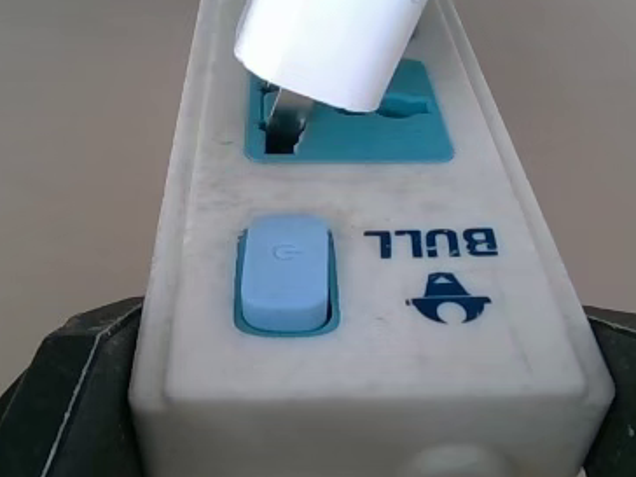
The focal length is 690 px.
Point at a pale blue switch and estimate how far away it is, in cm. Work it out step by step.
Position in the image: (283, 278)
Edges: (241, 274), (329, 274)
Size in the image = 329 − 241 = 88 px
Physical size ≈ 1.0 cm
Distance = focal length × physical size / size in the image = 690 × 1.0 / 88 = 7.8 cm
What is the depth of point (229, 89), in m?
0.116
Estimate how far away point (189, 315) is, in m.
0.082
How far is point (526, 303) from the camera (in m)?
0.085
